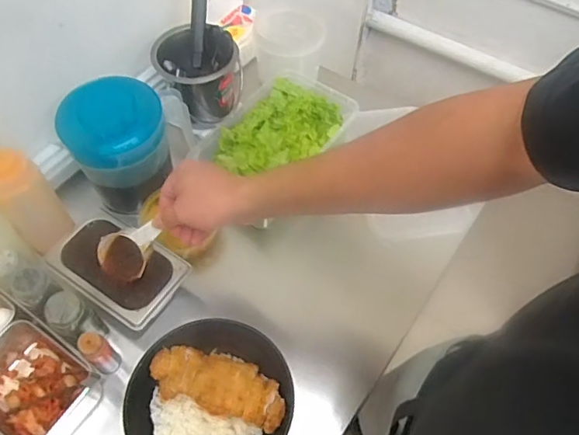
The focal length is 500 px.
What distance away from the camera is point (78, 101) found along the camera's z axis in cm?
63.1

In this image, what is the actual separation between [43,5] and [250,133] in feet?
1.071

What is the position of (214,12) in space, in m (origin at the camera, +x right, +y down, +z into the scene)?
(-0.130, -0.356, 0.870)

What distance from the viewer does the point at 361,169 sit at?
42.5cm

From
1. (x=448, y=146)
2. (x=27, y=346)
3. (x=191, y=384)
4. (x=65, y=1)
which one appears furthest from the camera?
(x=65, y=1)

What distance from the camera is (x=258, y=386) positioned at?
0.567m

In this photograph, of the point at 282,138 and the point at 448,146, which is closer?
the point at 448,146

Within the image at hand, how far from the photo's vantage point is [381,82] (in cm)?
173.9

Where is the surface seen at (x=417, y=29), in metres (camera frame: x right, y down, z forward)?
(0.392, -0.571, 1.529)

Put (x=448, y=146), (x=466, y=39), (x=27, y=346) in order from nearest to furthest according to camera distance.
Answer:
1. (x=448, y=146)
2. (x=27, y=346)
3. (x=466, y=39)

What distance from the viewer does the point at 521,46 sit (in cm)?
139.8

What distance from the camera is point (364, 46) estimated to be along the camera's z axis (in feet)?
5.418

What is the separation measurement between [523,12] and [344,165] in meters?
1.174

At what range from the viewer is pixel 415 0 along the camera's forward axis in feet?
4.827

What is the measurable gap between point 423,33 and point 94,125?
1200mm

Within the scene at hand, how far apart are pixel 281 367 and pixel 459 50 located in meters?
1.259

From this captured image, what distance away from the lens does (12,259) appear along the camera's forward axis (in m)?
0.589

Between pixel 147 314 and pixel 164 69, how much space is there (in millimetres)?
365

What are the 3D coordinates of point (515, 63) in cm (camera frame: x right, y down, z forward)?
(64.9, -44.2, 143.9)

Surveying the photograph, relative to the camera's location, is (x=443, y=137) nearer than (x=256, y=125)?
Yes

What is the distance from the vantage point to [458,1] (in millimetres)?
1405

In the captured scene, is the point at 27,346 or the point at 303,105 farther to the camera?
the point at 303,105

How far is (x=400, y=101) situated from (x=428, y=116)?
1.393 metres
